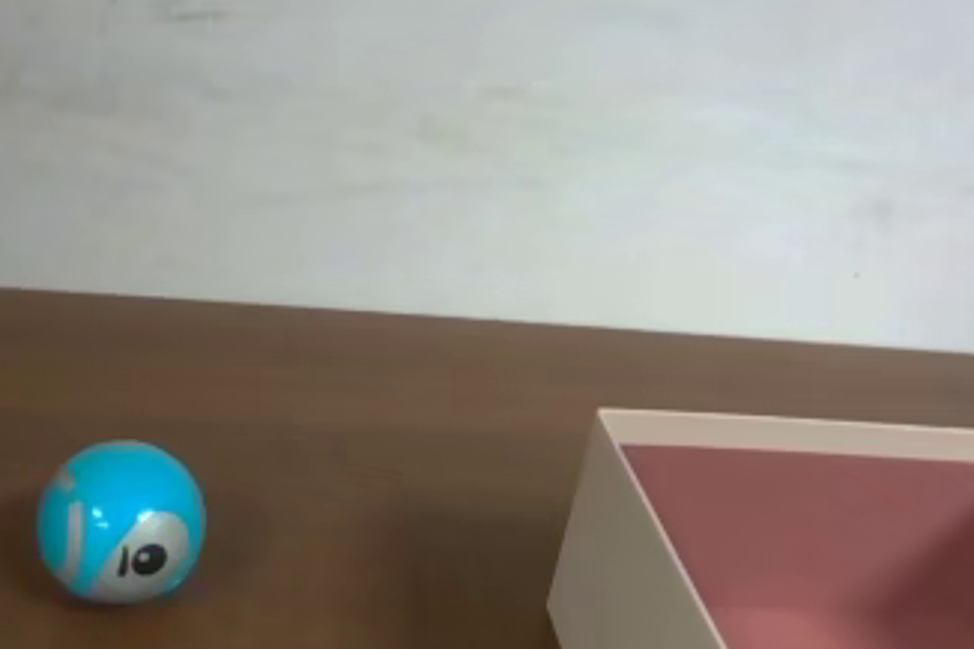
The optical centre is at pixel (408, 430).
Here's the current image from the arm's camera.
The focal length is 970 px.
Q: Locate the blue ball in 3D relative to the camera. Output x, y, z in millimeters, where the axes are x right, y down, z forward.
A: (-98, 26, 332)
